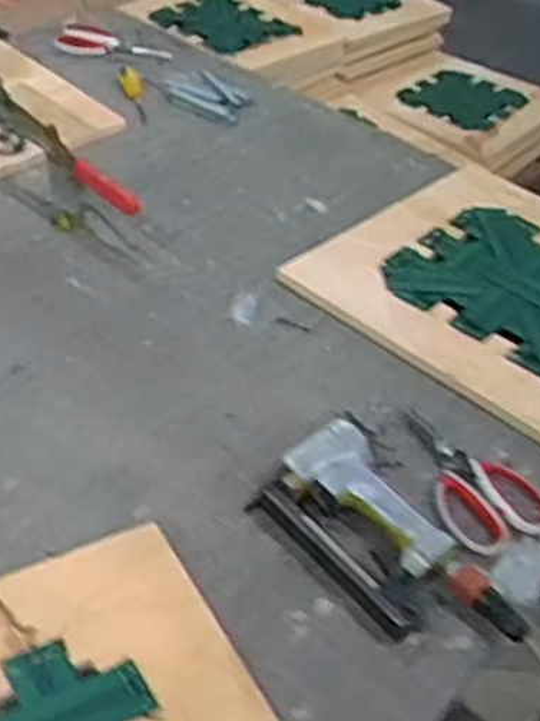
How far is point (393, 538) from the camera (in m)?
0.740
